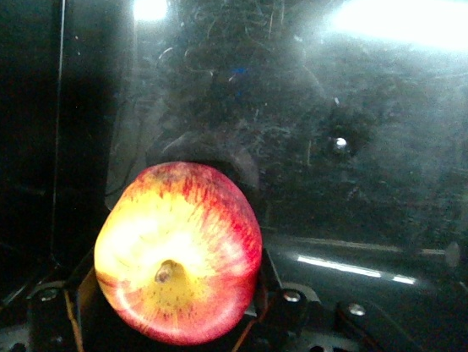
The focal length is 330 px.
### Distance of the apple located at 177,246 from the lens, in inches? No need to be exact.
5 in

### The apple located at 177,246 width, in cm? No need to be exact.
6 cm

